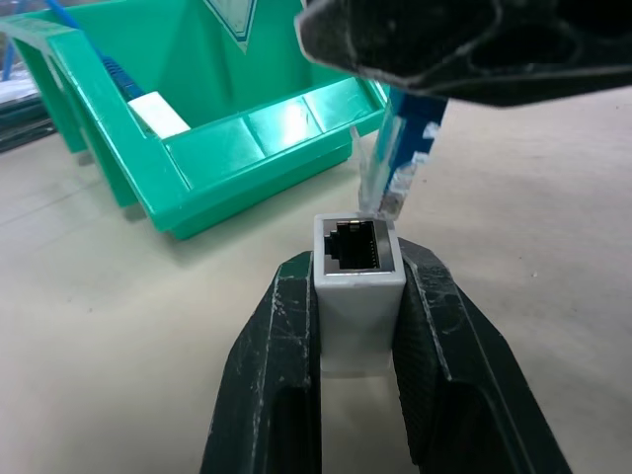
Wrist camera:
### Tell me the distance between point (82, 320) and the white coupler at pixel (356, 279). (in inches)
4.1 in.

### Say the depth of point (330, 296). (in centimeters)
7.6 cm.

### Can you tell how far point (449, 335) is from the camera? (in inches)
2.5 in.

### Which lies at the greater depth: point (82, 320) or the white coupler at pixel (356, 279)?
Point (82, 320).

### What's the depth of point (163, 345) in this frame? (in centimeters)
11.7 cm.

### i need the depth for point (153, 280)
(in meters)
0.142 m.

